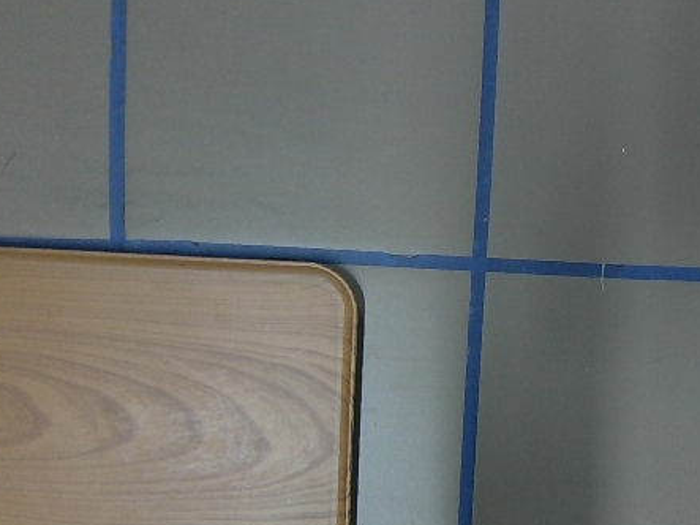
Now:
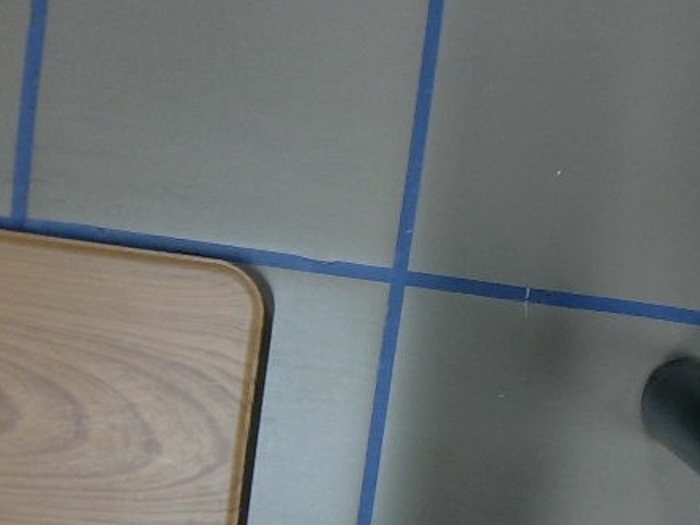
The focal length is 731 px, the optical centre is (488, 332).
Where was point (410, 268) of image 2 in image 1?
[488, 254]
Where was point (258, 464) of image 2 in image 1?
[361, 453]
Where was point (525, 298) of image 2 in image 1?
[601, 273]
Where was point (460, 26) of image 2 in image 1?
[519, 17]
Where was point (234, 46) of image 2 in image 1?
[306, 58]
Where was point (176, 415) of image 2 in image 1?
[281, 413]
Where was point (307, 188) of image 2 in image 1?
[386, 187]
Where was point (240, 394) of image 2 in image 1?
[340, 388]
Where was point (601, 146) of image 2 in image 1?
[662, 120]
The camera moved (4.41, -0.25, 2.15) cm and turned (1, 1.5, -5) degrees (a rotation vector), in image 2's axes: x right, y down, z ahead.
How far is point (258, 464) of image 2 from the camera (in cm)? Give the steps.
Same point in image 1: (361, 453)
Lens distortion: small
With the camera's turn undone = (361, 453) rotated by (-1, -1.5, 5) degrees = (330, 454)
Shift in x = 330 − 258 = 72 px
Pixels from centre = 330 − 488 = -158 px
Depth = (focal length × move right − pixels from centre × move ahead) / shift = (731 × 4.41 − (-158) × 2.15) / 72 = (3223.71 − (-339.7)) / 72 = 3563.41 / 72 = 49.5 cm
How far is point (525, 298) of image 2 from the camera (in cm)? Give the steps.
Same point in image 1: (601, 273)
Lens distortion: small
With the camera's turn undone = (601, 273) rotated by (-1, -1.5, 5) degrees = (586, 295)
Shift in x = 586 − 525 = 61 px
Pixels from centre = 586 − 488 = 98 px
Depth = (focal length × move right − pixels from centre × move ahead) / shift = (731 × 4.41 − 98 × 2.15) / 61 = (3223.71 − 210.7) / 61 = 3013.01 / 61 = 49.4 cm
